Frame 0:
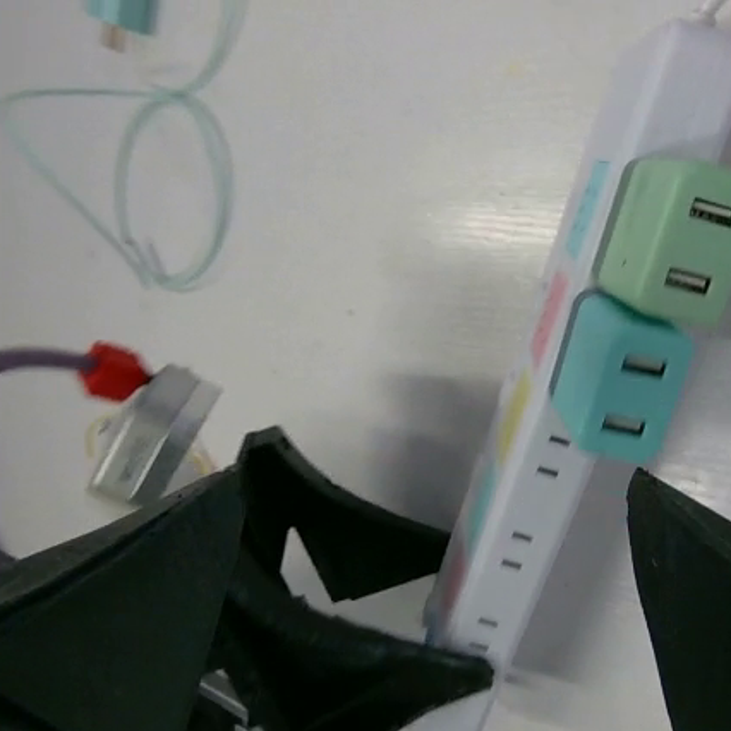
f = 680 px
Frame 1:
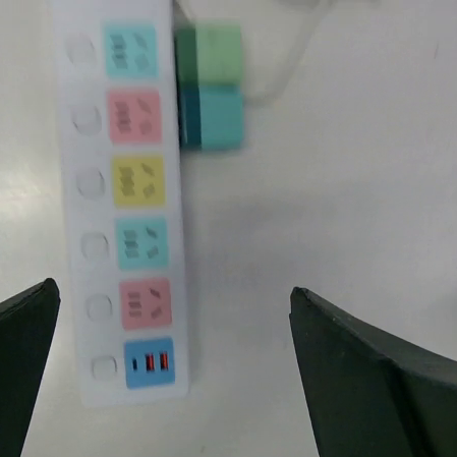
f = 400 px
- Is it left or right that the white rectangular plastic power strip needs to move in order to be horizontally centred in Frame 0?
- Left.
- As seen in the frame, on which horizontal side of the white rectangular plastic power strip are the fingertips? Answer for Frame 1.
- Right.
